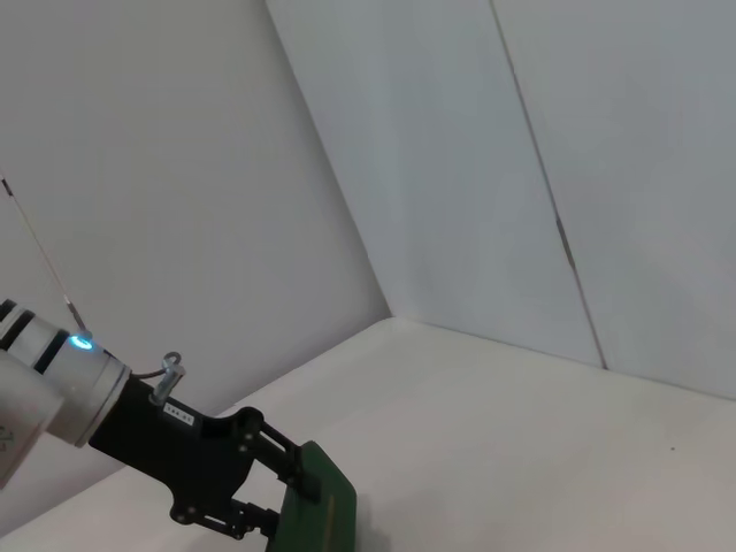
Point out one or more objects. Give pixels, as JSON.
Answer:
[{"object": "case", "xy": [330, 512]}]

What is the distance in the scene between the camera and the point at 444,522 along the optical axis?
1.756 ft

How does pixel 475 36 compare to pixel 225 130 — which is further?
pixel 225 130

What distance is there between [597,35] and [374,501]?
0.40 meters

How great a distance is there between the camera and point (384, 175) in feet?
2.71

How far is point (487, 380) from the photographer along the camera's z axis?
0.73 meters

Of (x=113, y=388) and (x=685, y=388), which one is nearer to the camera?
(x=113, y=388)

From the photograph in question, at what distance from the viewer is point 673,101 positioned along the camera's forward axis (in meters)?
0.46

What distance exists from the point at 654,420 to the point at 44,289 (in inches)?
25.70

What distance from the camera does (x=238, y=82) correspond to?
88.2 centimetres

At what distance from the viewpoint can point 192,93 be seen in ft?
2.81

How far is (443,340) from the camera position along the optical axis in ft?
2.86

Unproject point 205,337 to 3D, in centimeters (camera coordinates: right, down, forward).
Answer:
(-22.1, 7.7, 90.5)

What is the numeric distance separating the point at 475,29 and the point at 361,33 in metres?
0.18

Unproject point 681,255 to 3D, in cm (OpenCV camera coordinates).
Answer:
(22.4, -1.6, 51.5)

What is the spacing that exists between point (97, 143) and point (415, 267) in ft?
1.32

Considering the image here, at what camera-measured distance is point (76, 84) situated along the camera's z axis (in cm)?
79.1

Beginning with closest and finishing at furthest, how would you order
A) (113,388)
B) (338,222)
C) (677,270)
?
1. (113,388)
2. (677,270)
3. (338,222)
